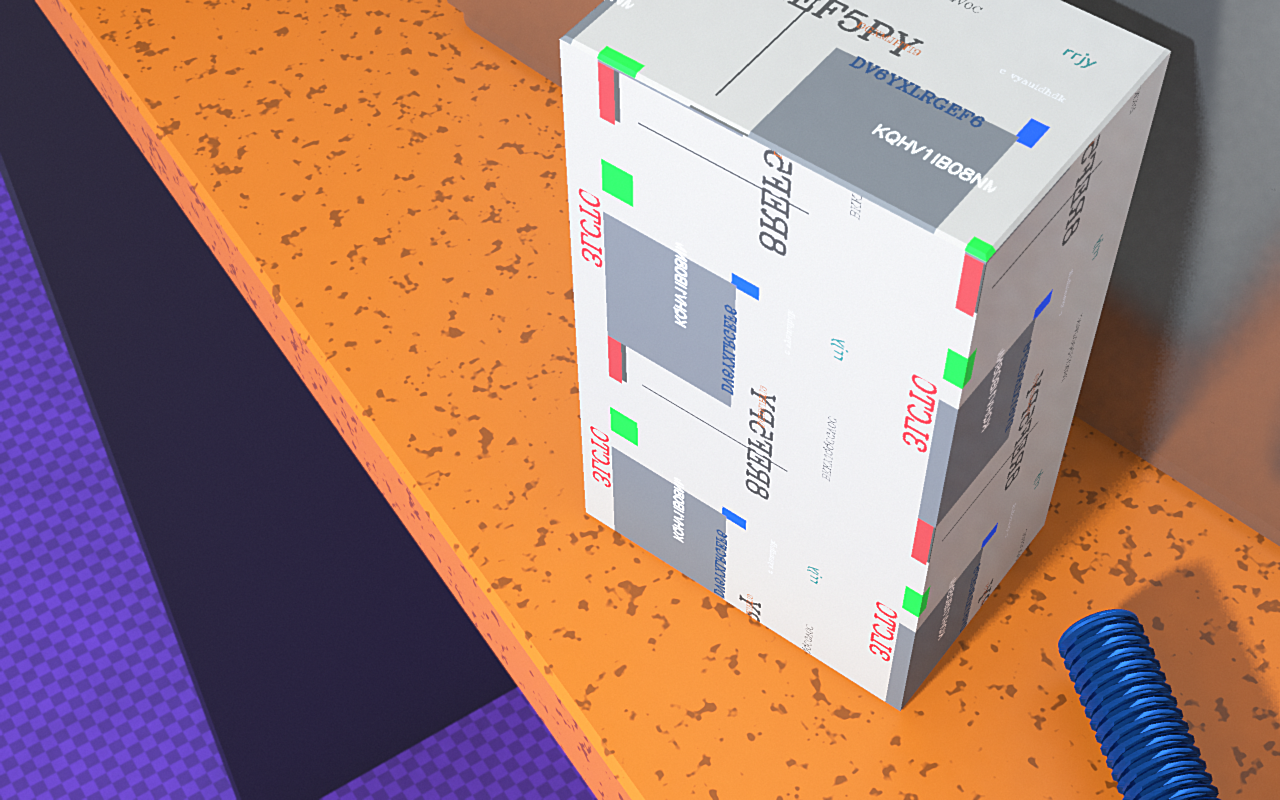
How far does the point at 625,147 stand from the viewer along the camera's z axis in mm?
381

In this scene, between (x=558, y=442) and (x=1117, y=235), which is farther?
(x=558, y=442)

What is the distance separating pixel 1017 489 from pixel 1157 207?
0.07 metres

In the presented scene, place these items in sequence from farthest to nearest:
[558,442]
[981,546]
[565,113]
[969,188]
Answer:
[558,442] → [981,546] → [565,113] → [969,188]

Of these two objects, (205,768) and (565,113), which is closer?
(565,113)

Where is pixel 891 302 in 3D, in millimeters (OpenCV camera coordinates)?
(46, -18, 360)

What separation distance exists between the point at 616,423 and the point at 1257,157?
0.15 m

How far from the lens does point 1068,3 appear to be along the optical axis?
39.3 centimetres

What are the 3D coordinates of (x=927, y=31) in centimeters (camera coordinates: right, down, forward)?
(5.4, -6.9, 37.0)

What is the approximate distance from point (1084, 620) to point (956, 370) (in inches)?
4.34

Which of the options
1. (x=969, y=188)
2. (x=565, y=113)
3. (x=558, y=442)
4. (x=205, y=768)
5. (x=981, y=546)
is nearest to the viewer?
(x=969, y=188)

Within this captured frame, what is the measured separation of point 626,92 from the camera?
369 millimetres

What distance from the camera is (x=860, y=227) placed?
351 millimetres

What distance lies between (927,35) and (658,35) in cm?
5.0

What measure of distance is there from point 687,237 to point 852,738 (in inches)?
5.31

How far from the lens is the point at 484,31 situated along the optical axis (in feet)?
1.96

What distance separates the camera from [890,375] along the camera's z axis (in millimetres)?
375

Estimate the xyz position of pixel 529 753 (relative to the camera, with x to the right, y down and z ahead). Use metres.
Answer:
(-0.078, 0.250, 1.408)

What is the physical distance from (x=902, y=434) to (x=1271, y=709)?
0.449ft

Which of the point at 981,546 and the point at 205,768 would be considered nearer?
the point at 981,546

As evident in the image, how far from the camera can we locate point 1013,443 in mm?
419

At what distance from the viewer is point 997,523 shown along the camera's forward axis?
0.45 metres

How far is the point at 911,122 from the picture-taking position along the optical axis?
1.167 ft
